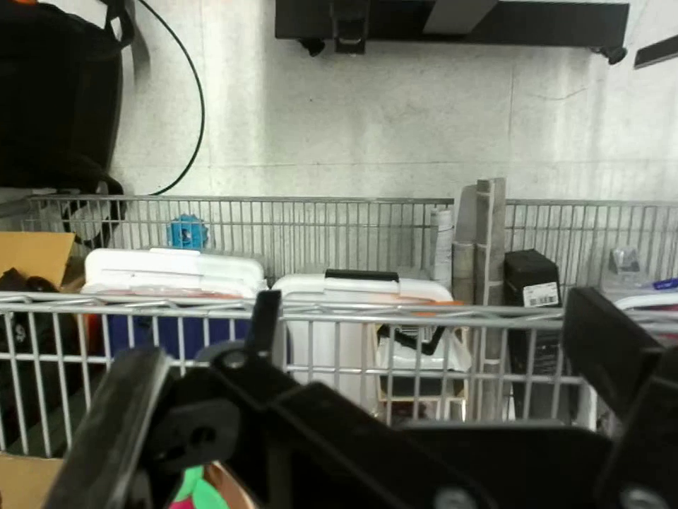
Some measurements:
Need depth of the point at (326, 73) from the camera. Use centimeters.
103.1 centimeters.
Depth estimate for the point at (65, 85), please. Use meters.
The camera is 0.852 meters from the point at (65, 85).
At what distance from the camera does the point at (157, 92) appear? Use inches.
Close to 41.9 inches.
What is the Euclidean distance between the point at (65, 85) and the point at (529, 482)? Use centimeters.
I get 96.3 centimeters.
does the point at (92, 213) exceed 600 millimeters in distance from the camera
Yes
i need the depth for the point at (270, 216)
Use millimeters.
The depth is 1035 millimeters.
